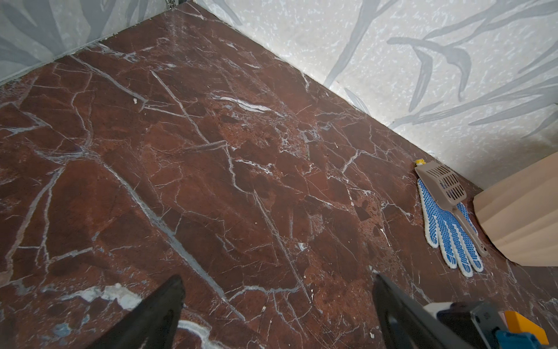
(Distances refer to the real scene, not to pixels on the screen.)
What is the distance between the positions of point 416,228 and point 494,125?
33.6cm

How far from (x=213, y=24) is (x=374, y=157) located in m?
0.425

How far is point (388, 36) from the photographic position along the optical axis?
1.309 ft

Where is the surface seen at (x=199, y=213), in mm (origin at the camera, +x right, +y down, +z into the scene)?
(-89, 42, 222)

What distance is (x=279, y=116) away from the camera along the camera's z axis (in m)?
0.352

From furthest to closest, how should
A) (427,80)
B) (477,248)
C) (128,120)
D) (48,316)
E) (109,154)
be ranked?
(427,80)
(477,248)
(128,120)
(109,154)
(48,316)

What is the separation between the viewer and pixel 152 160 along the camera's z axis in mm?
230

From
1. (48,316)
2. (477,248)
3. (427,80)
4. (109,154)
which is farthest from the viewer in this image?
(427,80)

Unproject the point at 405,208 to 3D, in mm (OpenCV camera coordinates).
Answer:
(239, 62, 365)

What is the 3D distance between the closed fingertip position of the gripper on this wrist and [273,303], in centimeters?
13.8

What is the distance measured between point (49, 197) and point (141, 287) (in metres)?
0.115

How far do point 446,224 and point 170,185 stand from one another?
484 millimetres

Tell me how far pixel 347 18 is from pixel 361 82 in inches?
5.13

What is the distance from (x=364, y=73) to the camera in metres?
0.457

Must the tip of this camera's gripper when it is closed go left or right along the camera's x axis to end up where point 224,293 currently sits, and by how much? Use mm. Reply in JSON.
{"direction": "left", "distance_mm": 53}

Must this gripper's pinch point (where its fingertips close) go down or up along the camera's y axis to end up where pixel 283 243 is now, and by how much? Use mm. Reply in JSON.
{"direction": "down", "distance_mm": 30}

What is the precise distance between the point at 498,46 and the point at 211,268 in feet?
1.946

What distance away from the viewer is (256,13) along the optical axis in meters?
0.436

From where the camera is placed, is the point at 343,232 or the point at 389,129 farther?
the point at 389,129

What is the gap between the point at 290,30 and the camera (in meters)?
0.441

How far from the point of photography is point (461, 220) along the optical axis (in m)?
0.400

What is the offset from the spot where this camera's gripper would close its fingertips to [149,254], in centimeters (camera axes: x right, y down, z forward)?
(-12.2, 2.2, 9.3)

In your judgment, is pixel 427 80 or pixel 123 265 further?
pixel 427 80

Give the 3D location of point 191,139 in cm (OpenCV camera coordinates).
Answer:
(-11.6, -4.3, 26.2)

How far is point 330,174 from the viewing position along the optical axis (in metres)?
0.333

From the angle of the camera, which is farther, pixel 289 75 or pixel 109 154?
pixel 289 75

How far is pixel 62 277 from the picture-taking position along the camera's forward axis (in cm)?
15.8
